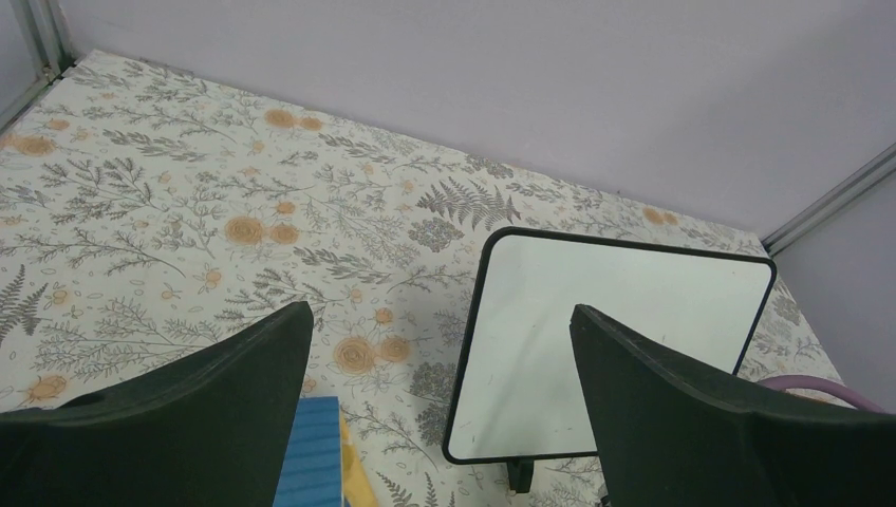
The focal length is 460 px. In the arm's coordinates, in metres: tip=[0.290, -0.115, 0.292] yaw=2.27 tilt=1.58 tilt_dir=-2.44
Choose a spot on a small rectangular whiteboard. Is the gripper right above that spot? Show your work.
Small rectangular whiteboard: pixel (686, 295)
Where the gripper would land: below the image
Gap right in the image ≈ 0.268 m
Gap up in the image ≈ 0.157 m
Image right, in the arm's axes = (cos(yaw), sin(yaw)) = (cos(2.27), sin(2.27)) = (-0.644, 0.765)
Image up, in the arm's axes = (-sin(yaw), cos(yaw)) = (-0.765, -0.644)
Move = gap right · image right + gap up · image up = 0.268 · (-0.644, 0.765) + 0.157 · (-0.765, -0.644) = (-0.293, 0.104) m
Goal = tip + move = (0.290, -0.115) + (-0.293, 0.104) = (-0.003, -0.011) m
Distance to move = √((-0.293)² + 0.104²) = 0.311 m
Lined up (within 0.02 m)? 0.311 ≥ 0.02, so no
